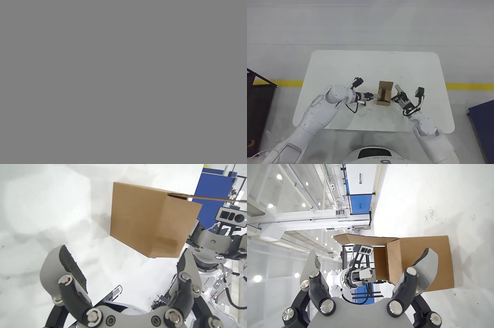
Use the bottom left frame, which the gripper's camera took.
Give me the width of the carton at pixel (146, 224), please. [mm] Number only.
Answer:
76
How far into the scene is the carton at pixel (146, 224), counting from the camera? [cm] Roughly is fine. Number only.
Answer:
13
